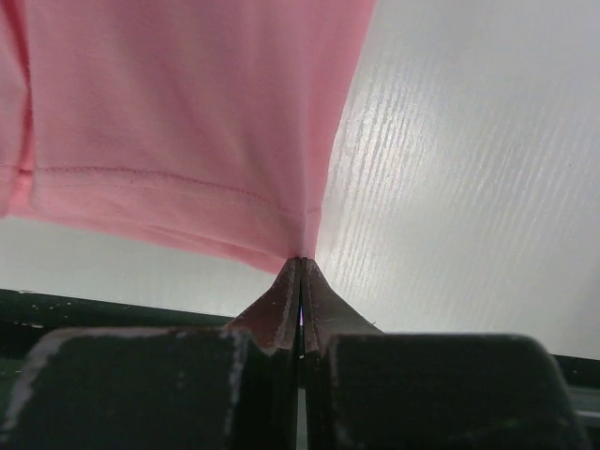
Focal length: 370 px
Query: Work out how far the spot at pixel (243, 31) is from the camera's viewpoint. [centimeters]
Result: 12.6
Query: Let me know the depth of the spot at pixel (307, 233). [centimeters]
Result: 15.4
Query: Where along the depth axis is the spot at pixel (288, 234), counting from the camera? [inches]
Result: 5.9
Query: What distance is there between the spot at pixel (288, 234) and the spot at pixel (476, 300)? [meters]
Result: 0.106
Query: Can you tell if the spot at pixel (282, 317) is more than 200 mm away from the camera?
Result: no
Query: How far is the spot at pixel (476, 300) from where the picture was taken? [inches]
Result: 7.3
